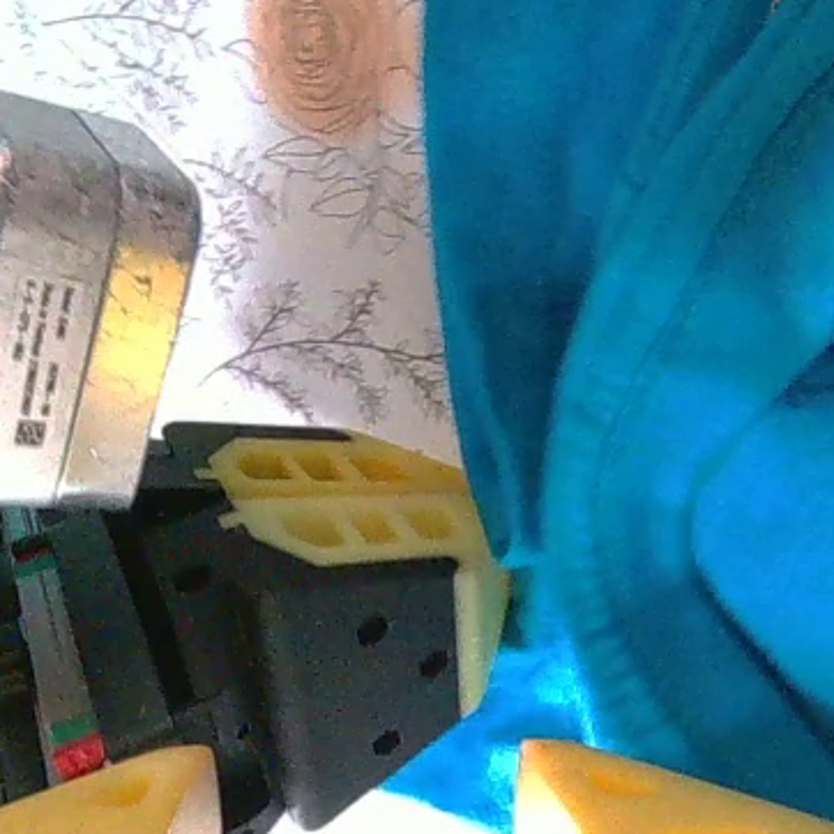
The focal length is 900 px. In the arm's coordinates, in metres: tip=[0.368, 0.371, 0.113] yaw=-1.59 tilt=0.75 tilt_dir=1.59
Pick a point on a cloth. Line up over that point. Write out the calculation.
Cloth: at (756, 143)
Going straight down, the gripper lands at: (655, 534)
Gap right in the picture: about 0.005 m
Gap up in the picture: about 0.057 m
Picture right, in the arm's axes = (cos(yaw), sin(yaw)) = (cos(-1.59), sin(-1.59)) = (-0.019, -1.000)
Picture up, in the arm's axes = (-sin(yaw), cos(yaw)) = (1.000, -0.019)
Move = gap right * picture right + gap up * picture up = 0.005 * (-0.019, -1.000) + 0.057 * (1.000, -0.019) = (0.057, -0.006) m
Target = tip + move = (0.368, 0.371) + (0.057, -0.006) = (0.425, 0.365) m
Distance to move = sqrt(0.057^2 + (-0.006)^2) = 0.057 m
Lined up before moving (within 0.02 m)? 0.057 >= 0.02, so no
